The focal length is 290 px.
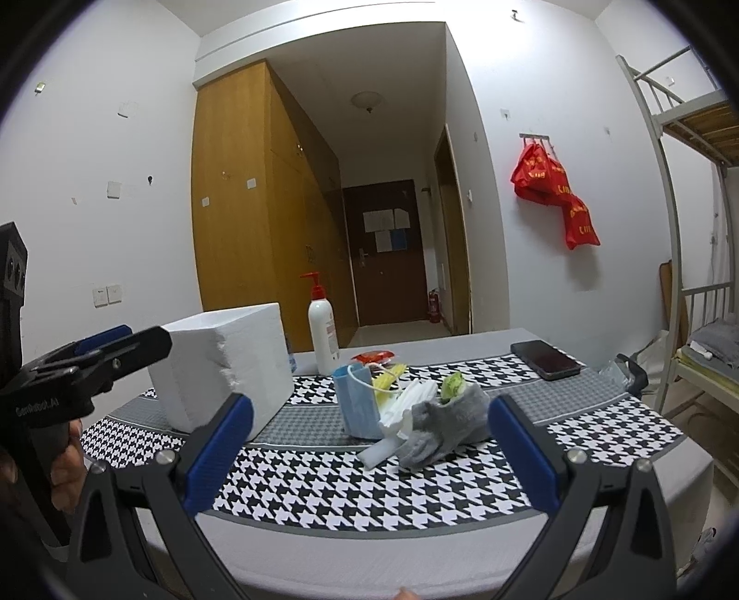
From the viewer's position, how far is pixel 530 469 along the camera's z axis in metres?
0.071

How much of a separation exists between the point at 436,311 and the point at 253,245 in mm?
2821

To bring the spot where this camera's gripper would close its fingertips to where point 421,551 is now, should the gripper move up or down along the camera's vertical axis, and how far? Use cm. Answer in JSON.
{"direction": "down", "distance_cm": 14.2}

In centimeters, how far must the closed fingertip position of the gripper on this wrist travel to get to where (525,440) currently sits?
7.3

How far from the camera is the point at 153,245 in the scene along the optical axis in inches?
47.56

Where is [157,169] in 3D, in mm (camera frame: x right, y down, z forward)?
(-1268, -866, 1165)

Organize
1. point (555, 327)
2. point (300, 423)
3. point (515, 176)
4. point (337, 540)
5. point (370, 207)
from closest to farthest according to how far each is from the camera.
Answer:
point (337, 540)
point (300, 423)
point (515, 176)
point (555, 327)
point (370, 207)

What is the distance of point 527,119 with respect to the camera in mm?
1134

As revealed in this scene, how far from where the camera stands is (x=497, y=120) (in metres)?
1.167

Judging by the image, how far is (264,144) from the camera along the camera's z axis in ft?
4.689

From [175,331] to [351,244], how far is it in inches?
151.23

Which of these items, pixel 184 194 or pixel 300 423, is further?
pixel 184 194

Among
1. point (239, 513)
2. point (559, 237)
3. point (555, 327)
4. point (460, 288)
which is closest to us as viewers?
point (239, 513)

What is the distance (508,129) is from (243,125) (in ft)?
5.266

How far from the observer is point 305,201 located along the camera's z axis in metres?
2.215

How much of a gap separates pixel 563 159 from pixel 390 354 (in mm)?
1560

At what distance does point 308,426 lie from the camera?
366 millimetres

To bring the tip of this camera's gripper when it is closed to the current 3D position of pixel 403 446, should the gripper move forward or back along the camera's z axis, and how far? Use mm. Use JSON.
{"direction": "forward", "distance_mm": 125}

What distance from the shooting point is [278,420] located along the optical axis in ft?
1.260

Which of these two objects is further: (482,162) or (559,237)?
(482,162)

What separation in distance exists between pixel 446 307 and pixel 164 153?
3.203 metres

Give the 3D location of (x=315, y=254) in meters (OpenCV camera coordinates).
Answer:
(-0.480, -0.525, 2.414)

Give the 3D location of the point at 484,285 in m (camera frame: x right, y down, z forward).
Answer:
(0.763, -0.188, 1.783)

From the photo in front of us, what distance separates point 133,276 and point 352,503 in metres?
1.512

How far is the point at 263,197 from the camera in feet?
4.880

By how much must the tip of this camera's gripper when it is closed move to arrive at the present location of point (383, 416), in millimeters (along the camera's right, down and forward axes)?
(14, 82, 184)

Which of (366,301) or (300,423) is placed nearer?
(300,423)
